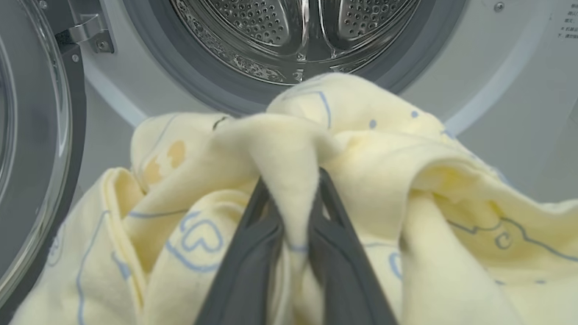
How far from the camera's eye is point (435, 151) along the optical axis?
0.100m

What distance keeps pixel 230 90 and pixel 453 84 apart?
0.243 m

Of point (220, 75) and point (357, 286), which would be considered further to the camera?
point (220, 75)

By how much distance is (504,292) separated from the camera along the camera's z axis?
0.105 m

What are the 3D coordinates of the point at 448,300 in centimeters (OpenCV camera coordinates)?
(3.8, 3.3, 9.0)

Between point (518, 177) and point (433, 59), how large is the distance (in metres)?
0.185

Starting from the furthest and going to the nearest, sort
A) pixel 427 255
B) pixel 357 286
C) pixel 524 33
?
1. pixel 524 33
2. pixel 427 255
3. pixel 357 286

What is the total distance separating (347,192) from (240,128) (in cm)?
3.4

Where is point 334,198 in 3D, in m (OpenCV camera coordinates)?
(0.011, 0.009, 0.089)

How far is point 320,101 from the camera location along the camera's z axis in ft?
0.373

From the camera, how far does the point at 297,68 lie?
42.0cm

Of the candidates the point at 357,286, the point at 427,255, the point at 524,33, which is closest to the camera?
the point at 357,286

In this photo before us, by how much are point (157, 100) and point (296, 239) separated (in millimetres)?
382

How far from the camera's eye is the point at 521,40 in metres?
0.323

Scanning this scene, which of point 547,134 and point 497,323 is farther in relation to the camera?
point 547,134

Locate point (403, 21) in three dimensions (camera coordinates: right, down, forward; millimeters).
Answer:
(114, -141, 347)

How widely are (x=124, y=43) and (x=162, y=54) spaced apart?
0.042 meters

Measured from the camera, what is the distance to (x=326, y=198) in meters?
0.092

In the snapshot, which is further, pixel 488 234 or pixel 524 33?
pixel 524 33

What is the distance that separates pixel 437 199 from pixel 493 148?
0.337 m

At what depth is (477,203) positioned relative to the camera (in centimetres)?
10.9

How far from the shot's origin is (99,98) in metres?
0.405

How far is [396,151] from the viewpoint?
102 millimetres
